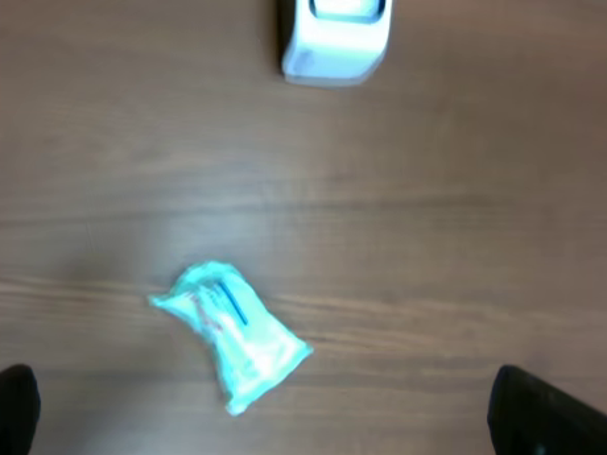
What distance lies between the teal packet at [211, 298] and the tips of the gripper?
[a] 13.0 cm [b] 49.9 cm [c] 25.4 cm [d] 97.9 cm
c
